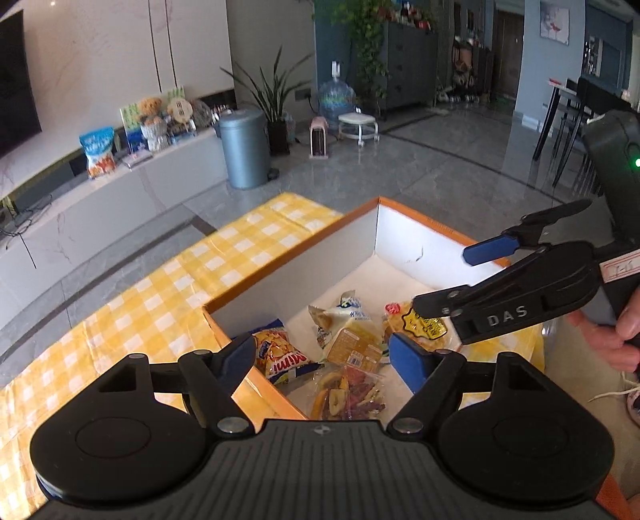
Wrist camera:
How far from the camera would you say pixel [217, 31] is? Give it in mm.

1246 mm.

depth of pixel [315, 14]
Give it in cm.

Estimated at 158.9 cm.

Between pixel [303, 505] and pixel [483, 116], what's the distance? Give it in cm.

~385.3 cm

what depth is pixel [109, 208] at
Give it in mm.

Its depth is about 1123 mm.

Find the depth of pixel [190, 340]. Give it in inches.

It's about 14.6 in away.

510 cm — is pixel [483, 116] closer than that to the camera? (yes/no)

yes

